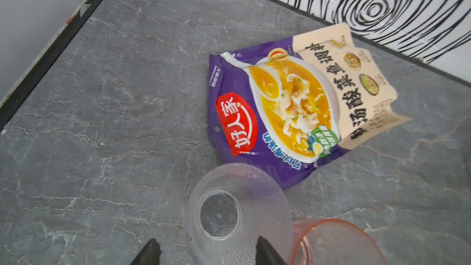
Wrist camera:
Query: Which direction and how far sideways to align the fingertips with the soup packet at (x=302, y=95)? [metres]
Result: Right 0.117 metres
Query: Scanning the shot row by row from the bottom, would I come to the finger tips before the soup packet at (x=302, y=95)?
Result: Yes
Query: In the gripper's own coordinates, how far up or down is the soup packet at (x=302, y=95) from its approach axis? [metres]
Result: Up 0.030 metres
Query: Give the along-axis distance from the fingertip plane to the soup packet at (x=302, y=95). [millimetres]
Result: Roughly 164 millimetres
